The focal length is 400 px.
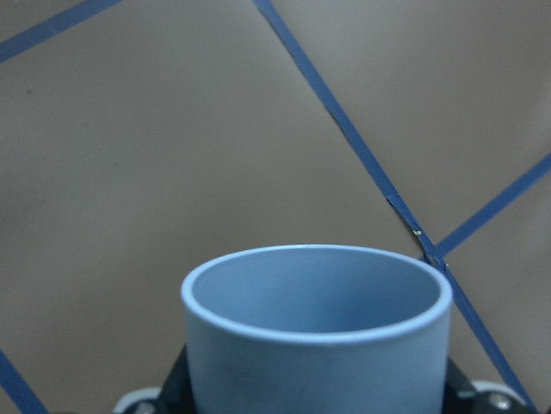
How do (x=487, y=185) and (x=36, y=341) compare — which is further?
(x=487, y=185)

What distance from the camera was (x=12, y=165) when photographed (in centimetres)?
21.6

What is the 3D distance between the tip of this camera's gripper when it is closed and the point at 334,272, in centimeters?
3.4

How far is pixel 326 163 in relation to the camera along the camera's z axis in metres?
0.256

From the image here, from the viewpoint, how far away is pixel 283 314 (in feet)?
0.520

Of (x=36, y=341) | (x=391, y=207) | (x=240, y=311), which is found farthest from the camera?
(x=391, y=207)

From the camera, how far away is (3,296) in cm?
21.1

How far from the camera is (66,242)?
0.221m

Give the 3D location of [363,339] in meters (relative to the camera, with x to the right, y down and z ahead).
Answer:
(0.020, 0.033, 0.096)

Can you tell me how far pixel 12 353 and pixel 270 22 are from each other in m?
0.244

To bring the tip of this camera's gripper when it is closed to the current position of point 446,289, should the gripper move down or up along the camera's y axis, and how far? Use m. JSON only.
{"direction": "up", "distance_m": 0.028}

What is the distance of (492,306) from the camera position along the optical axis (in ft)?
0.893

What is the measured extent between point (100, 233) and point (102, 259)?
0.048ft

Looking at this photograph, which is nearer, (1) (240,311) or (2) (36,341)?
(1) (240,311)

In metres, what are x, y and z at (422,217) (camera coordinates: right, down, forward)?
(0.095, 0.009, 0.269)

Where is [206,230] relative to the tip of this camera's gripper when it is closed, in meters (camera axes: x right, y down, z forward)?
(-0.055, -0.045, 0.075)

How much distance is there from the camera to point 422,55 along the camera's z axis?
282 mm

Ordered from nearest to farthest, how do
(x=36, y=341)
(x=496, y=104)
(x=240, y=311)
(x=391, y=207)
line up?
(x=240, y=311) < (x=36, y=341) < (x=391, y=207) < (x=496, y=104)

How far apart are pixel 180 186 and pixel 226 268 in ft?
0.298

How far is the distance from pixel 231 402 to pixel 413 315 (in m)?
0.079

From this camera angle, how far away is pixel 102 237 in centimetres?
22.5

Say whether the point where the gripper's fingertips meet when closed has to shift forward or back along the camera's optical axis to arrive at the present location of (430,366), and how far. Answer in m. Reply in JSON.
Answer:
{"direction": "back", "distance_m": 0.050}

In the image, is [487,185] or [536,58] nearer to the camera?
[487,185]

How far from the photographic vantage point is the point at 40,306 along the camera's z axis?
0.707 feet

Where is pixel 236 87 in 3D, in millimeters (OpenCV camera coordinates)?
(-28, -72, 247)

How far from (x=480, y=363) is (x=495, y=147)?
5.95 inches

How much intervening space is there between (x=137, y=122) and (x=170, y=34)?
0.058 meters
